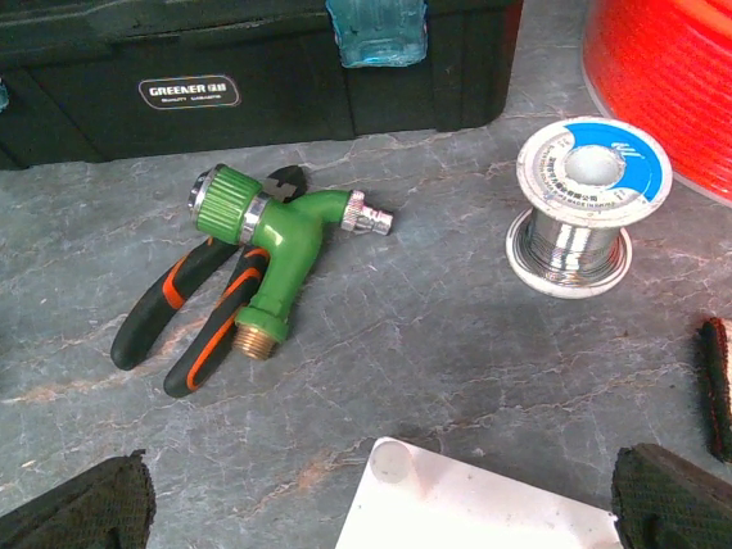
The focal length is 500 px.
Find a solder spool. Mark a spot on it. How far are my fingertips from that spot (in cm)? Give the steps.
Where the fingertips would meet: pixel (368, 477), depth ≈ 9.6 cm
Solder spool: pixel (593, 173), depth ≈ 21.9 cm
Forward = object depth - fingertip depth = 21.9 - 9.6 = 12.3 cm
Right of the fingertips ≈ 10.1 cm
Down from the fingertips ≈ -9.1 cm
Distance = √(forward² + right² + down²) = √(12.3² + 10.1² + (-9.1)²) = 18.3 cm
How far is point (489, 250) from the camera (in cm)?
27.8
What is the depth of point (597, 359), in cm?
23.9
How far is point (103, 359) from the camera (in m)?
0.279
